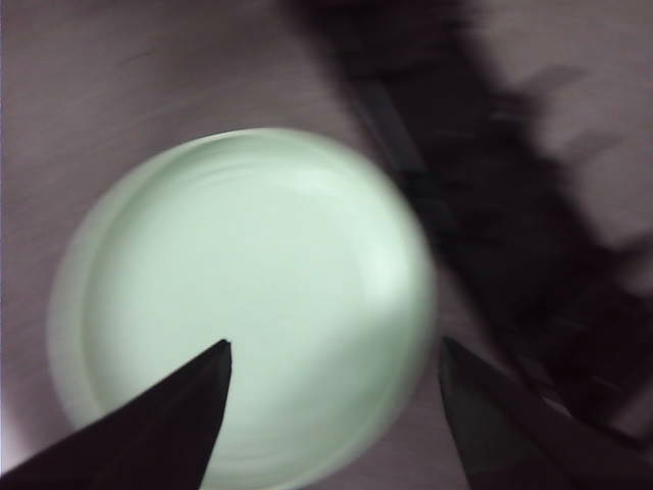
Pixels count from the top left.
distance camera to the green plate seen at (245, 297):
28.4 cm
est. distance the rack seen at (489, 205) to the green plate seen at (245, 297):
17.9 cm
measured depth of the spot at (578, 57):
39.7 cm
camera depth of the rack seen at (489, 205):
32.3 cm
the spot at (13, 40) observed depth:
28.1 cm
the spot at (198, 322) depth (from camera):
27.4 cm
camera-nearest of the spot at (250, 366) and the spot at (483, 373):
the spot at (483, 373)
